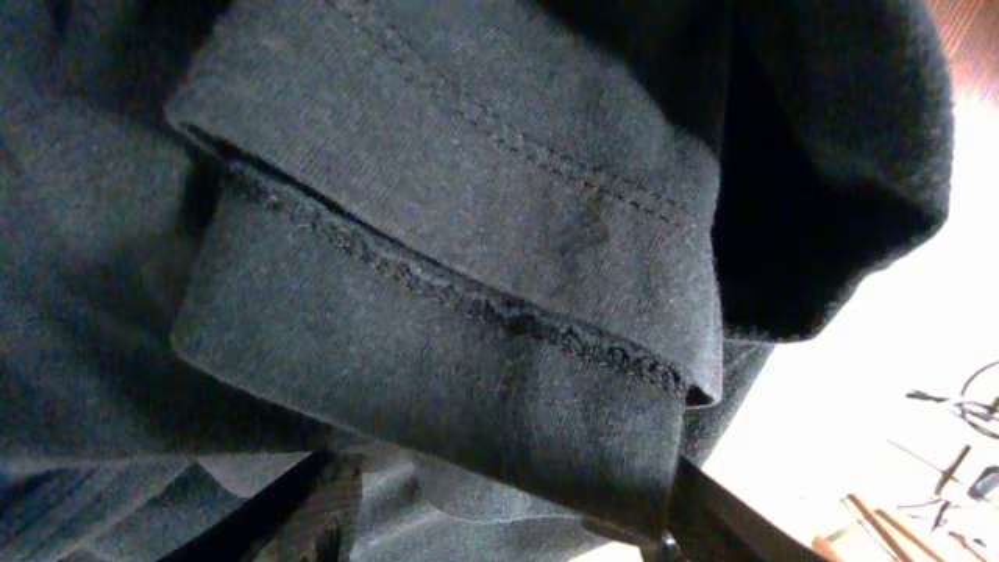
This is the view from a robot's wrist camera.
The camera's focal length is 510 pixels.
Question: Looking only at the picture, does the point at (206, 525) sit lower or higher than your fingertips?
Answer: Lower

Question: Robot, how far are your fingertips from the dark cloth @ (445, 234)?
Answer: Around 2 inches

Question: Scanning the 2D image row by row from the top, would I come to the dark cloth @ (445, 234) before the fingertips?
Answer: Yes

